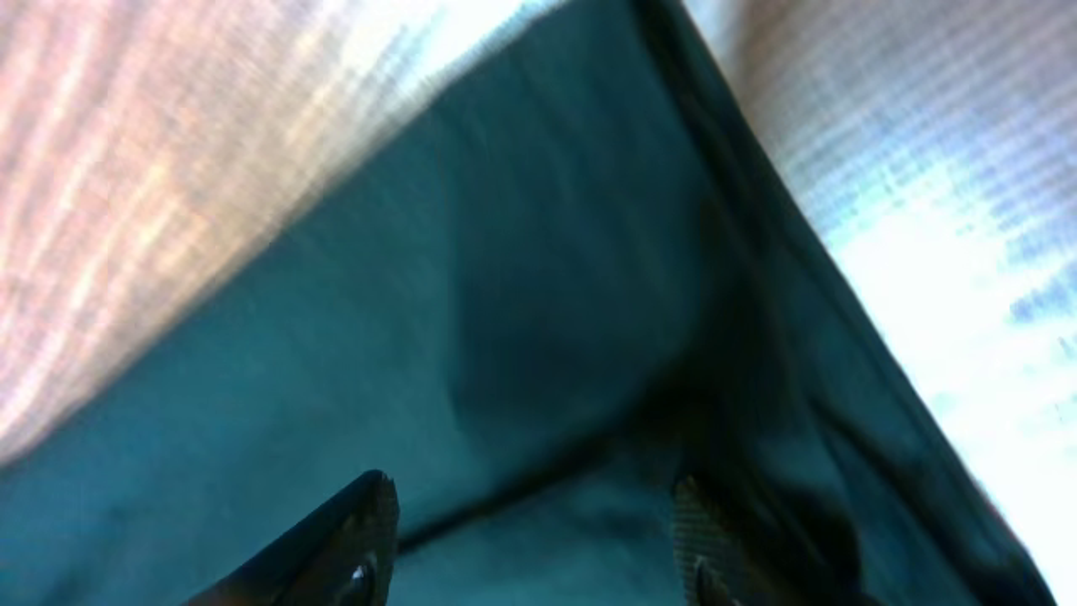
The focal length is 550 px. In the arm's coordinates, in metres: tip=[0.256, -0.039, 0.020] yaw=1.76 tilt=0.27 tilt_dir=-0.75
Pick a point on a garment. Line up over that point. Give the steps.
Garment: at (559, 276)
Spot straight below the gripper: (559, 403)
Gap right in the image ≈ -0.002 m
Gap up in the image ≈ 0.029 m
Image right, in the arm's axes = (cos(yaw), sin(yaw)) = (cos(1.76), sin(1.76)) = (-0.188, 0.982)
Image up, in the arm's axes = (-sin(yaw), cos(yaw)) = (-0.982, -0.188)
Move = gap right × image right + gap up × image up = -0.002 × (-0.188, 0.982) + 0.029 × (-0.982, -0.188) = (-0.028, -0.007) m
New position = tip + move = (0.256, -0.039) + (-0.028, -0.007) = (0.228, -0.046) m
Length of the move = √((-0.028)² + (-0.007)²) = 0.029 m
Lined up before the move (within 0.02 m)? 0.029 ≥ 0.02, so no
